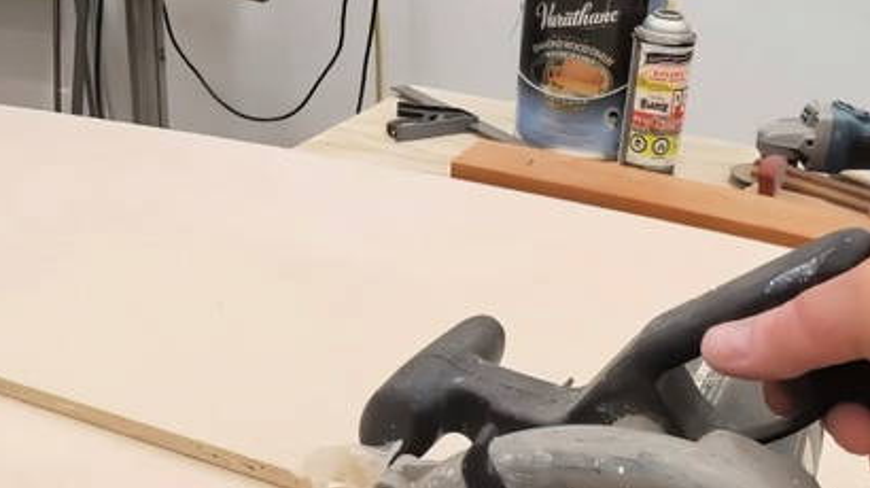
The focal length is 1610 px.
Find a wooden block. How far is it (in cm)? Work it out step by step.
Pixel: (652, 194)
Opposite edges: (457, 160), (864, 223)
Size in pixels = sqrt((864 - 457)**2 + (223 - 160)**2) = 412 px
True size ~ 43.8 cm
Depth = focal length * true size / size in pixels = 1610 * 43.8 / 412 = 171.2 cm
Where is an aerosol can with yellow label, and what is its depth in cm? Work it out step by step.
Pixel: (658, 92)
Opposite edges: (648, 168), (669, 7)
Size in pixels = sqrt((669 - 648)**2 + (168 - 7)**2) = 162 px
True size ~ 18.0 cm
Depth = focal length * true size / size in pixels = 1610 * 18.0 / 162 = 178.9 cm
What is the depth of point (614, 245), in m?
1.615
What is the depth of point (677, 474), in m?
0.874
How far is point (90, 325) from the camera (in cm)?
143.8
